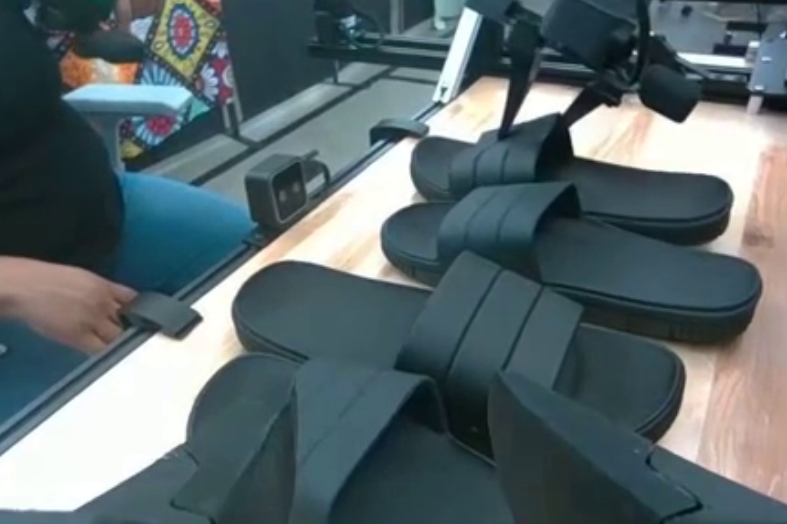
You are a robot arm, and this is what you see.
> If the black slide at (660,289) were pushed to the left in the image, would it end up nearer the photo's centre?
yes
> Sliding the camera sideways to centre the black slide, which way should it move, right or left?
right
